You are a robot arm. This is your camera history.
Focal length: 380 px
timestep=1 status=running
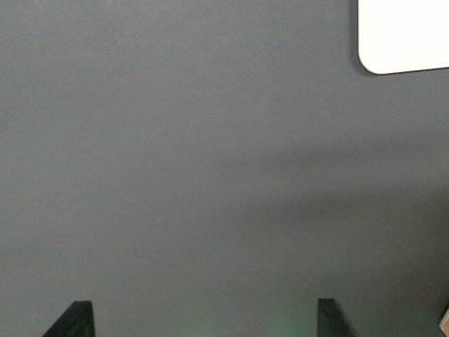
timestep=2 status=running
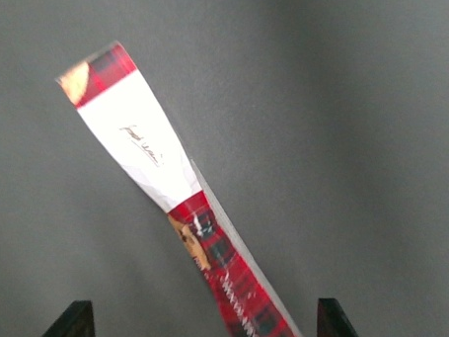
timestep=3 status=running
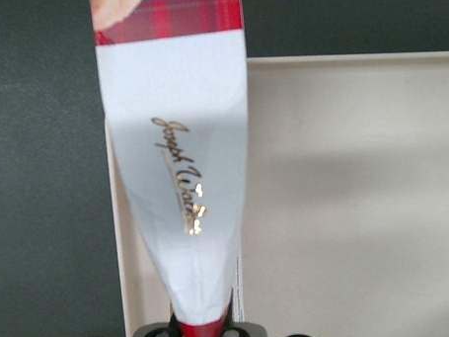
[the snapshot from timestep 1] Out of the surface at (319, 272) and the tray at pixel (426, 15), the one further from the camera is the surface at (319, 272).
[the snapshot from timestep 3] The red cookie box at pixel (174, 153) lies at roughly 11.1 centimetres from the camera.
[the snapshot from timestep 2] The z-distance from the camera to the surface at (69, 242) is 29.0 centimetres.
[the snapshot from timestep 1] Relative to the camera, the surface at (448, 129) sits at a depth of 57.4 centimetres.
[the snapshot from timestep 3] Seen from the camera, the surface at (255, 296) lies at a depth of 24.4 centimetres.
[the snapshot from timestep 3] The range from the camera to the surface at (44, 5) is 22.2 centimetres.
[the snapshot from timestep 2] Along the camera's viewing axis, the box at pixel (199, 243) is 27.3 centimetres out.
